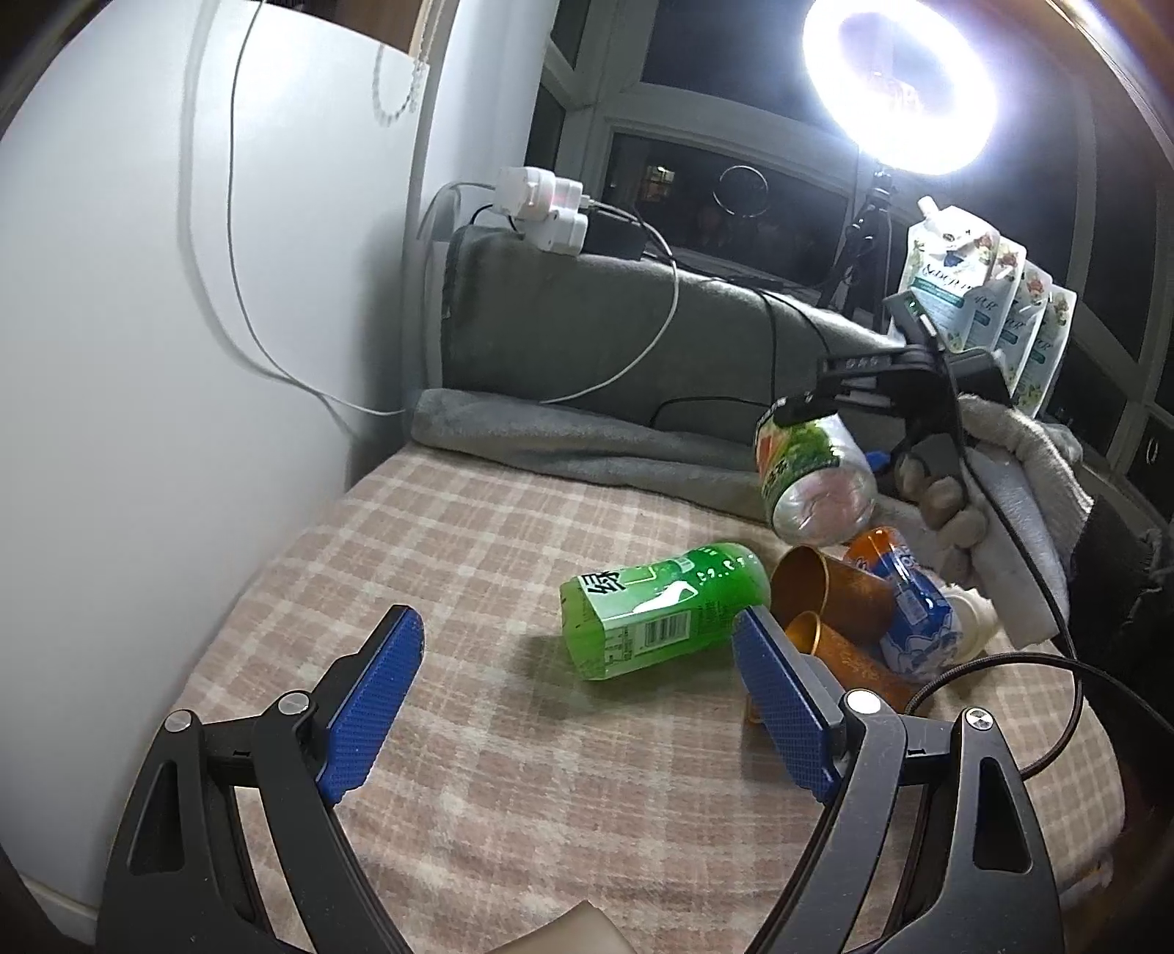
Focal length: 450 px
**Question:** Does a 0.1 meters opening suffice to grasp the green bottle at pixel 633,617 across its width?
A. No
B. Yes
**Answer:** B.

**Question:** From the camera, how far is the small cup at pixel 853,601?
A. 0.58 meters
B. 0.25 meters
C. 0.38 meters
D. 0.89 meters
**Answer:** B.

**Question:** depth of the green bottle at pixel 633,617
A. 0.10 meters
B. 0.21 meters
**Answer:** B.

